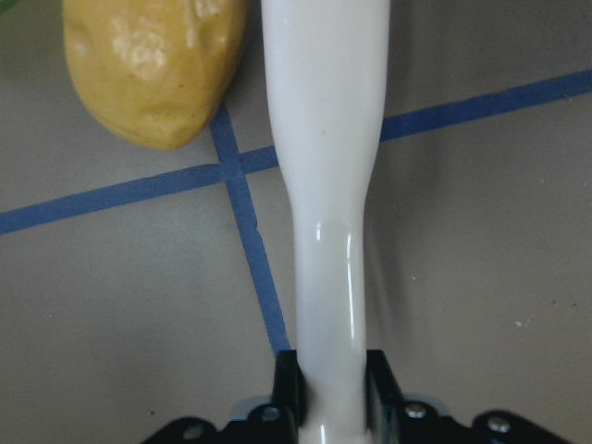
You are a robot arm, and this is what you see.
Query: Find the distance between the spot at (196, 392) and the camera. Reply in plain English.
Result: The spot at (196, 392) appears at a camera distance of 232 millimeters.
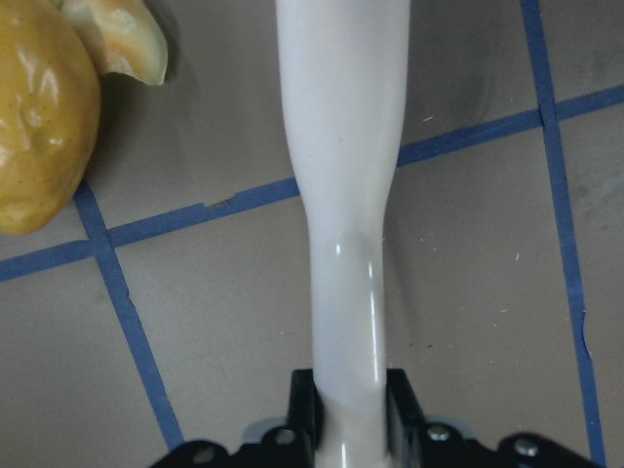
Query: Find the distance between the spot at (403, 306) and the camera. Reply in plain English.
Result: The spot at (403, 306) appears at a camera distance of 254 millimeters.
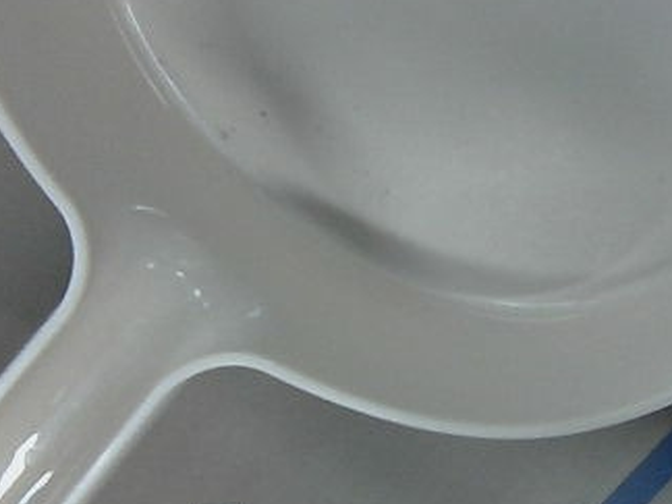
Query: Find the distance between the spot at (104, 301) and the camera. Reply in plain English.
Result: The spot at (104, 301) appears at a camera distance of 251 millimeters.
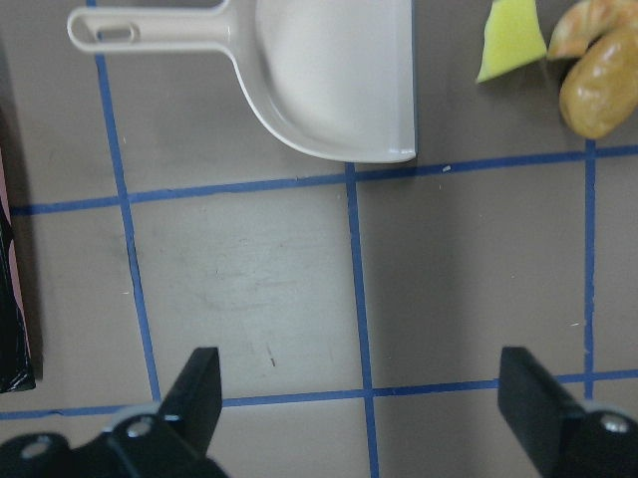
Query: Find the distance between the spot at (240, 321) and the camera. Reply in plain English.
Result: The spot at (240, 321) appears at a camera distance of 509 millimeters.
